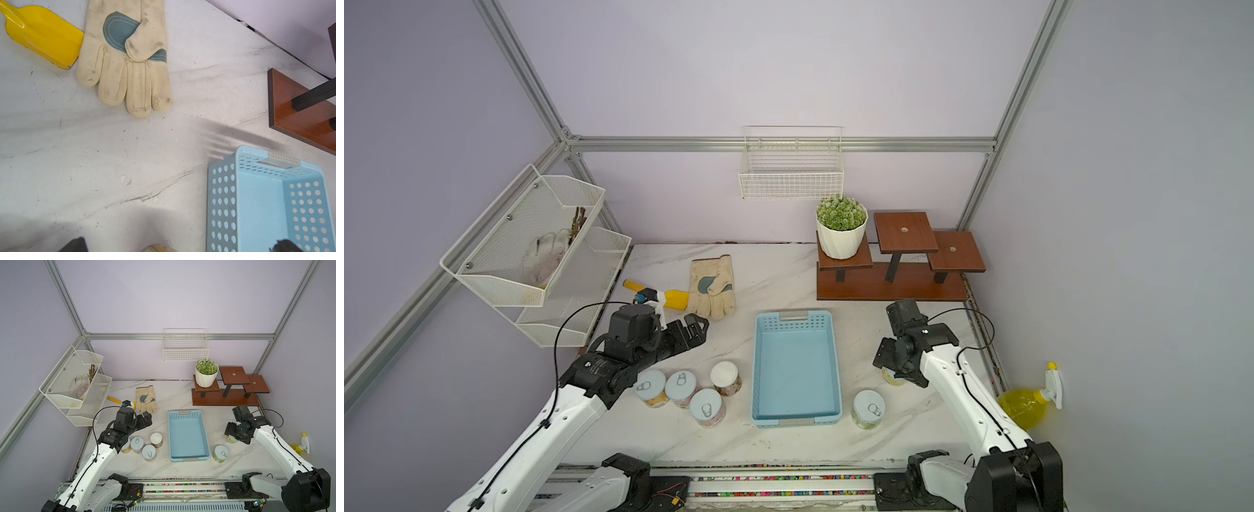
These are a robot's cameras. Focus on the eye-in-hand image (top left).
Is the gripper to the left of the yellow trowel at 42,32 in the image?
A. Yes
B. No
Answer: B
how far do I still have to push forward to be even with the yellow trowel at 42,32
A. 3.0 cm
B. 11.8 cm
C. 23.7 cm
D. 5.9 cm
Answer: C
